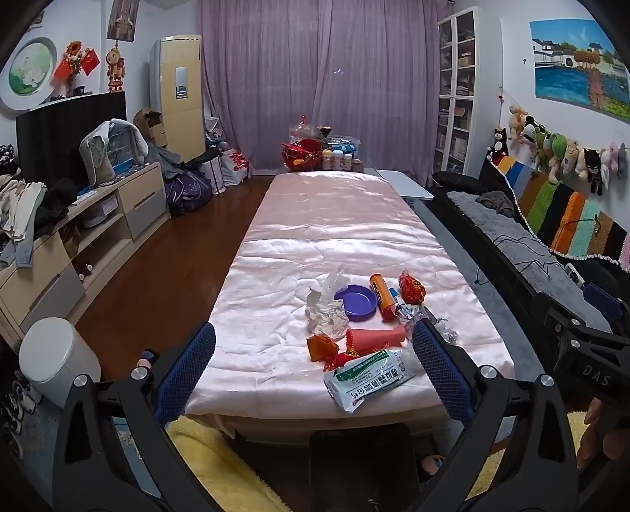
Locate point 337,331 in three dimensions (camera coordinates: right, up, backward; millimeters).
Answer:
(35, -123, -371)

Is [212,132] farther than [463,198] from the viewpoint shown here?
Yes

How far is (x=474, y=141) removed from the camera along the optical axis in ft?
5.195

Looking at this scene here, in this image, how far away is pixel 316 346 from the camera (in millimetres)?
329

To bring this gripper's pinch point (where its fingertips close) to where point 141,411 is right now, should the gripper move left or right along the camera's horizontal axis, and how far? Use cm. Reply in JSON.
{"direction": "left", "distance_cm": 5.0}

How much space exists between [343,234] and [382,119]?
213.3 cm

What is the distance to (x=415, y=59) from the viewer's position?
1.767 metres

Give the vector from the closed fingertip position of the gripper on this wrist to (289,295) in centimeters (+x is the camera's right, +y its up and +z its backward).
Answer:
(-4.8, -4.4, -32.0)

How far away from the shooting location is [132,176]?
3.819 ft

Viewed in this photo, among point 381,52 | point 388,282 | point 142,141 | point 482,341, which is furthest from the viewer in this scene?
point 381,52

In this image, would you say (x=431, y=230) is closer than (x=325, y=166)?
No

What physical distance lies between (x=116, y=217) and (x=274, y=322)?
4.540 ft

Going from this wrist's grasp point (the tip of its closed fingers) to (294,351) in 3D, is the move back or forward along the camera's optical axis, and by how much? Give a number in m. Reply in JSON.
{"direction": "forward", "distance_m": 0.217}

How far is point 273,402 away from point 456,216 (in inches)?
61.47

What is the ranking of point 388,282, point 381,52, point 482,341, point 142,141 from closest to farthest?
point 482,341 → point 388,282 → point 142,141 → point 381,52

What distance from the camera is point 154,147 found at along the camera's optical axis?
152.8 cm

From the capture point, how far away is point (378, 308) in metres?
0.423

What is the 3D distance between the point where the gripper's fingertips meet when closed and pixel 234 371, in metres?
0.254

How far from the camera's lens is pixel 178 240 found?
4.655 ft

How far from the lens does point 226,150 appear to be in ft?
7.431

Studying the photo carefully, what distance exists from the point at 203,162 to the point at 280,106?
0.977 m

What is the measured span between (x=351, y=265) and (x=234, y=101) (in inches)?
95.78

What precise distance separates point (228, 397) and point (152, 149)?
2006 millimetres

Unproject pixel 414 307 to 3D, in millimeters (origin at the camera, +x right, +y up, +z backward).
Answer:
(169, -92, -385)

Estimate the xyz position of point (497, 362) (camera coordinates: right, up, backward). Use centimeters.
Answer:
(30.7, -18.3, -29.1)

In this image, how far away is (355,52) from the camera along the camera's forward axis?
178.4 centimetres

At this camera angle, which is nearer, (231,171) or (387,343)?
(387,343)
